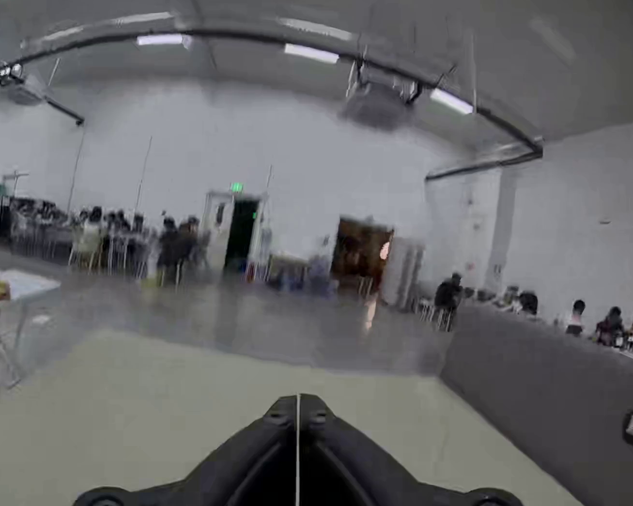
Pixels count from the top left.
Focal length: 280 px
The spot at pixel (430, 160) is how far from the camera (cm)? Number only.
727
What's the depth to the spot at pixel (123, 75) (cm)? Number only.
543
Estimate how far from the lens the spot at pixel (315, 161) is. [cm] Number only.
675
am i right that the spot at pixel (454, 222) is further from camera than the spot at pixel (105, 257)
yes
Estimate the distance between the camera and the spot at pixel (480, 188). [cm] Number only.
735
